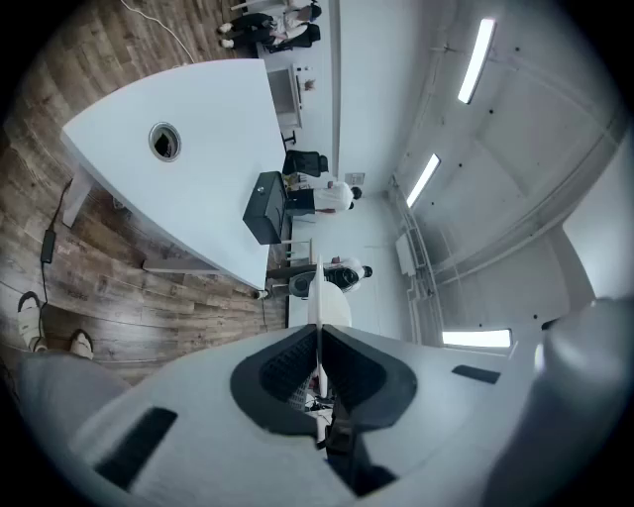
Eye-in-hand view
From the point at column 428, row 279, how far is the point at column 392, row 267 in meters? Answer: 0.98
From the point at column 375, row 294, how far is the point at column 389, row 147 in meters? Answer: 3.60
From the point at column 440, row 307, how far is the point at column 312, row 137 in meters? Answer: 4.28
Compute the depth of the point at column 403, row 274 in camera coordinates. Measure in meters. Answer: 3.49
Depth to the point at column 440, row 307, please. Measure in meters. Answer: 2.12
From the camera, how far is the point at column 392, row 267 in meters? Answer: 3.58
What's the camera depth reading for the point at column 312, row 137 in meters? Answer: 2.84
